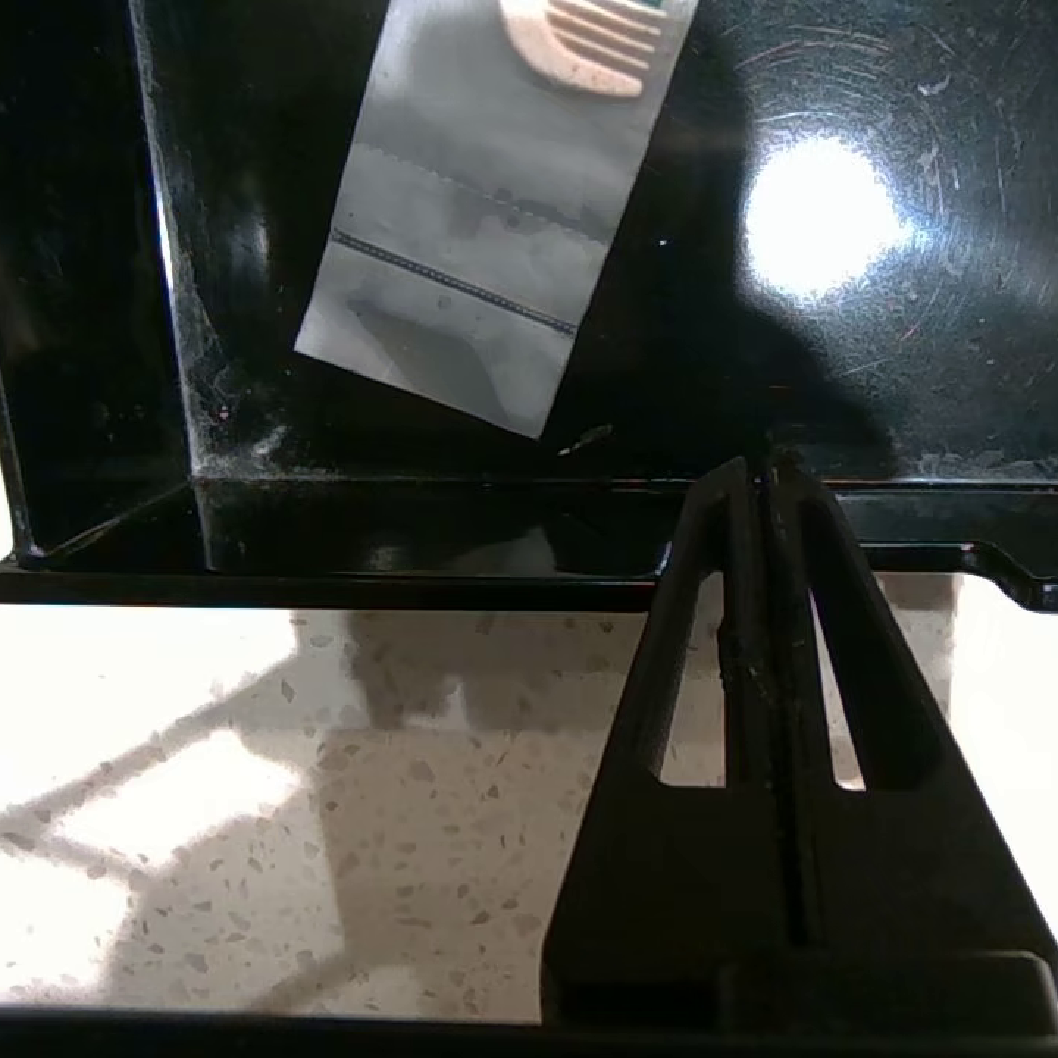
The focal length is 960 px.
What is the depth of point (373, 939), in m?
0.187
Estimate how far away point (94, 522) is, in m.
0.128
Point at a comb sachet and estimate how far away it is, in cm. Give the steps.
Pixel: (484, 221)
Edge pixels: (355, 129), (618, 221)
Apparent size = √((618 - 355)² + (221 - 129)²) = 279 px
Real size ≈ 4.0 cm
Depth = focal length · real size / apparent size = 960 · 4.0 / 279 = 13.8 cm
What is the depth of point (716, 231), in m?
0.142
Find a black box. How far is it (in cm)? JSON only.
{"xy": [1055, 368], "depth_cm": 14.8}
